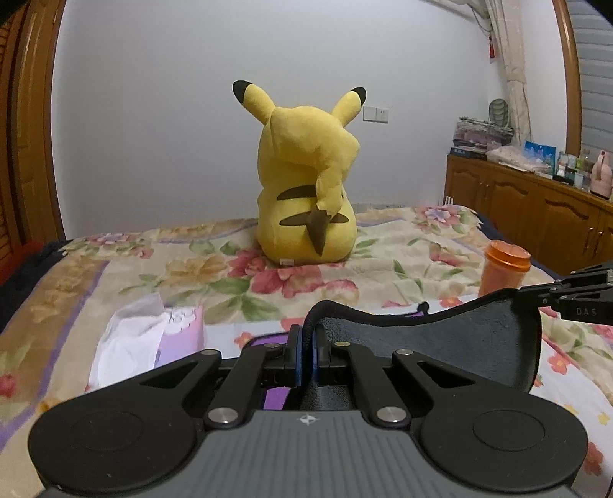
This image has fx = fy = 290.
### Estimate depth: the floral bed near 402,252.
Roughly 0.728 meters.

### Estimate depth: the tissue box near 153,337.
Roughly 0.273 meters.

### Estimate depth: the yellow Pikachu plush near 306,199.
Roughly 0.602 meters.

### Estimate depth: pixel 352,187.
Roughly 1.718 meters.

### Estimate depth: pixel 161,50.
Roughly 1.070 meters.

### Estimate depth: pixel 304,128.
Roughly 0.528 meters.

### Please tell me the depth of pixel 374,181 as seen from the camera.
About 1.731 meters from the camera.

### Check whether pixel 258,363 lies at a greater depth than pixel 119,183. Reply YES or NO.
NO

